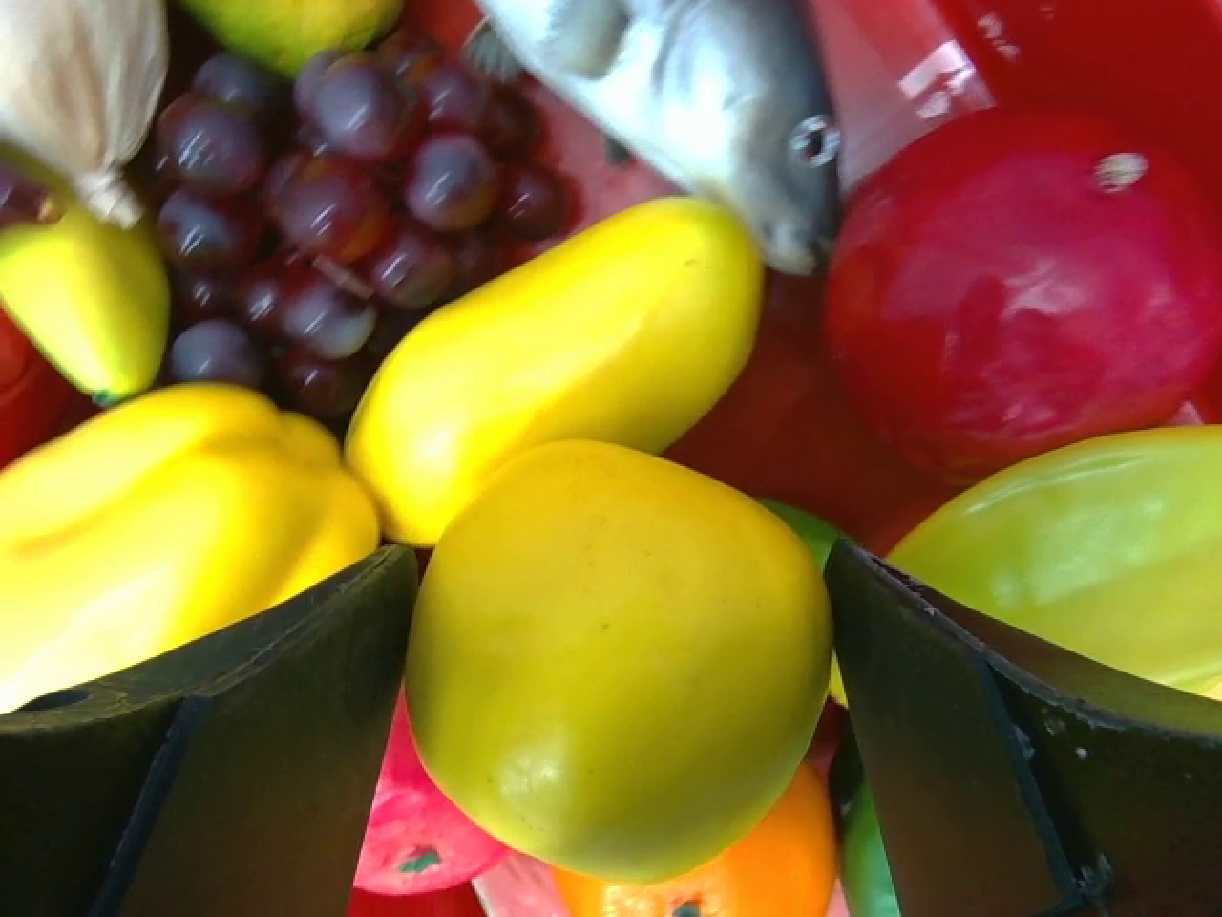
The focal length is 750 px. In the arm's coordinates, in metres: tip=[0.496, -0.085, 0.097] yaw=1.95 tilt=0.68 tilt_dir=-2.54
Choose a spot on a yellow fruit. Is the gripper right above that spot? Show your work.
Yellow fruit: pixel (621, 644)
Spot straight below the gripper: (619, 560)
Gap right in the image: about 0.008 m
Gap up in the image: about 0.002 m
Image right, in the arm's axes = (cos(yaw), sin(yaw)) = (cos(1.95), sin(1.95)) = (-0.370, 0.929)
Image up, in the arm's axes = (-sin(yaw), cos(yaw)) = (-0.929, -0.370)
Move = gap right * image right + gap up * image up = 0.008 * (-0.370, 0.929) + 0.002 * (-0.929, -0.370) = (-0.005, 0.007) m
New position = tip + move = (0.496, -0.085) + (-0.005, 0.007) = (0.491, -0.078) m
Length of the move = sqrt((-0.005)^2 + 0.007^2) = 0.009 m
Lined up (within 0.02 m)? 0.009 < 0.02, so yes
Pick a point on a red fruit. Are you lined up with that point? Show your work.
Red fruit: pixel (1024, 291)
Spot straight below the gripper: (619, 560)
Gap right in the image: about 0.070 m
Gap up in the image: about 0.053 m
Image right, in the arm's axes = (cos(yaw), sin(yaw)) = (cos(1.95), sin(1.95)) = (-0.370, 0.929)
Image up, in the arm's axes = (-sin(yaw), cos(yaw)) = (-0.929, -0.370)
Move = gap right * image right + gap up * image up = 0.070 * (-0.370, 0.929) + 0.053 * (-0.929, -0.370) = (-0.075, 0.045) m
New position = tip + move = (0.496, -0.085) + (-0.075, 0.045) = (0.421, -0.040) m
Length of the move = sqrt((-0.075)^2 + 0.045^2) = 0.087 m
Lined up (within 0.02 m)? 0.087 >= 0.02, so no
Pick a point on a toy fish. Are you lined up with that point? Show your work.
Toy fish: pixel (707, 86)
Spot straight below the gripper: (619, 560)
Gap right in the image: about 0.013 m
Gap up in the image: about 0.095 m
Image right, in the arm's axes = (cos(yaw), sin(yaw)) = (cos(1.95), sin(1.95)) = (-0.370, 0.929)
Image up, in the arm's axes = (-sin(yaw), cos(yaw)) = (-0.929, -0.370)
Move = gap right * image right + gap up * image up = 0.013 * (-0.370, 0.929) + 0.095 * (-0.929, -0.370) = (-0.093, -0.023) m
New position = tip + move = (0.496, -0.085) + (-0.093, -0.023) = (0.403, -0.108) m
Length of the move = sqrt((-0.093)^2 + (-0.023)^2) = 0.096 m
Lined up (within 0.02 m)? 0.096 >= 0.02, so no
